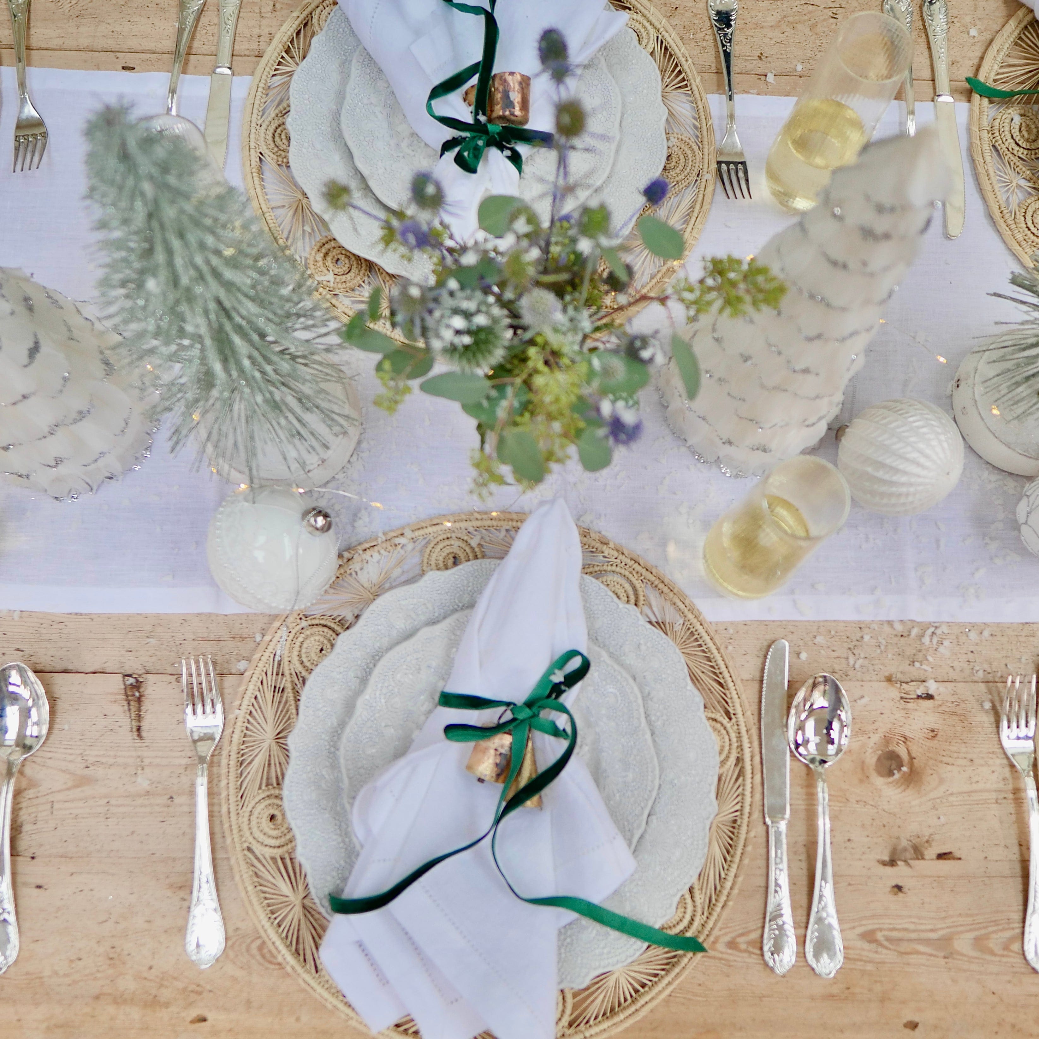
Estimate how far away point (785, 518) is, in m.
0.777
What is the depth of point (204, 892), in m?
0.787
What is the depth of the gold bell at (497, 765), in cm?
70.8
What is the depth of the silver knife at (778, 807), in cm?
80.8
